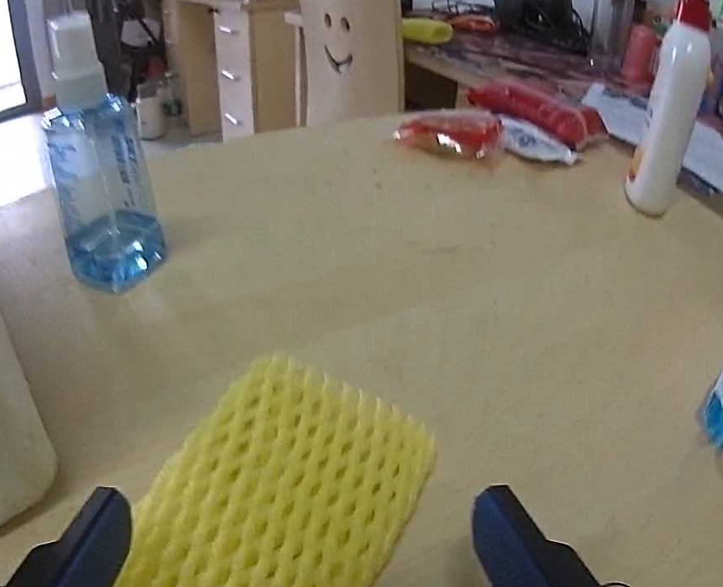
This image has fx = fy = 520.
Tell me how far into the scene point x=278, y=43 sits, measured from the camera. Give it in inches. 54.0 in.
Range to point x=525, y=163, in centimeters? 38.4 cm.
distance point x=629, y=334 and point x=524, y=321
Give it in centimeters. 5.8 cm.
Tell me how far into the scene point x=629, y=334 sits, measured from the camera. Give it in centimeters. 23.0 cm.
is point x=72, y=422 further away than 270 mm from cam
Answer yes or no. No.
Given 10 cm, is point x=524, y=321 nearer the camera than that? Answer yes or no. No.
